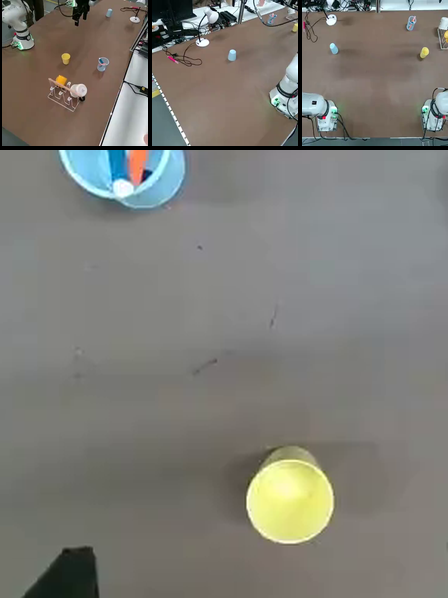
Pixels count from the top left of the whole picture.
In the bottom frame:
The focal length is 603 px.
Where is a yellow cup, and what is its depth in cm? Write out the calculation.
Position in the image: (290, 497)
Endpoints: (257, 531), (319, 468)
Size in the image = sqrt((319 - 257)**2 + (531 - 468)**2) = 88 px
Physical size ~ 7.9 cm
Distance from the camera = focal length * physical size / size in the image = 603 * 7.9 / 88 = 54.1 cm
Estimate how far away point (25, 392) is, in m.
0.591
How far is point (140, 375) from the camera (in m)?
0.592
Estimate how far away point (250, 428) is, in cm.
59.9
